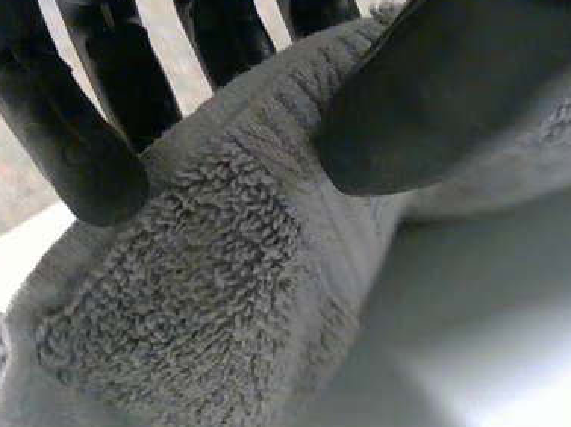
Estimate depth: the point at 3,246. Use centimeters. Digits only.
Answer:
65.4
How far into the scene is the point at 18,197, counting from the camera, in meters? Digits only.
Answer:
0.678
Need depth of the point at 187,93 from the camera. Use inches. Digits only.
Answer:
28.2
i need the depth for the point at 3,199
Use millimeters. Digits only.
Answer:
672
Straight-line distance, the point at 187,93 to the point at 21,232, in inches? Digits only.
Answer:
9.9
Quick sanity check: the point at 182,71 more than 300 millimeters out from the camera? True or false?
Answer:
True
